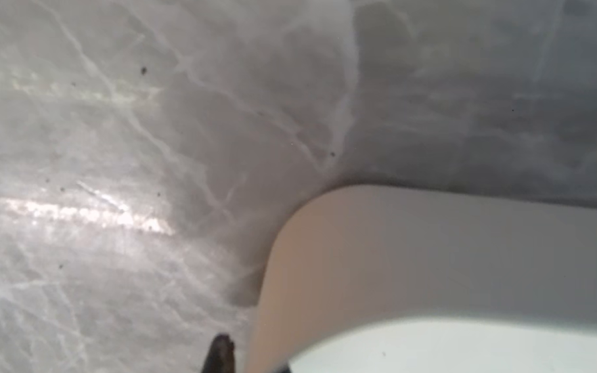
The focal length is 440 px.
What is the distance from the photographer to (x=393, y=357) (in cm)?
11.6

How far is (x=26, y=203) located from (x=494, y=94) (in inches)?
4.07

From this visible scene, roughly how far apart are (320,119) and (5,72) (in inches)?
2.59

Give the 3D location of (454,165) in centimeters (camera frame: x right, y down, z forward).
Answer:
(3.2, -0.5, 9.8)

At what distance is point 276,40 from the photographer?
0.083m

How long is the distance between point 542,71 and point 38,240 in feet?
0.375

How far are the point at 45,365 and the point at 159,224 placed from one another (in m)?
0.054

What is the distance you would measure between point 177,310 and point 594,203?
9.6 cm

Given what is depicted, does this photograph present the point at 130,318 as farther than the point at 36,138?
Yes

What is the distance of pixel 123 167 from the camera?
0.094 meters

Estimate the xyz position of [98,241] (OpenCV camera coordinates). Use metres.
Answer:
(-0.047, 0.012, 0.102)

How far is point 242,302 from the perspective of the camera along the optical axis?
113 millimetres

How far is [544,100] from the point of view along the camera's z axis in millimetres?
92

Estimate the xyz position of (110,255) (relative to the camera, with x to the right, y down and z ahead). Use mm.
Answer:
(-45, 15, 104)

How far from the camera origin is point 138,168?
95 mm

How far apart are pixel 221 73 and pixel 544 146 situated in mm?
67

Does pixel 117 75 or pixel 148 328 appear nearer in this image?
pixel 117 75

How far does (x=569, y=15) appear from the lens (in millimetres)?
85

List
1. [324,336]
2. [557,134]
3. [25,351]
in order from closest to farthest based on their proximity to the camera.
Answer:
[324,336]
[557,134]
[25,351]

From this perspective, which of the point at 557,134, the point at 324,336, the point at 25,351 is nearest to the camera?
the point at 324,336

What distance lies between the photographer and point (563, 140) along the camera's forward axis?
0.096 metres

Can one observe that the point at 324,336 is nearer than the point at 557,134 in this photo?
Yes

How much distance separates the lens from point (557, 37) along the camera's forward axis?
86 mm
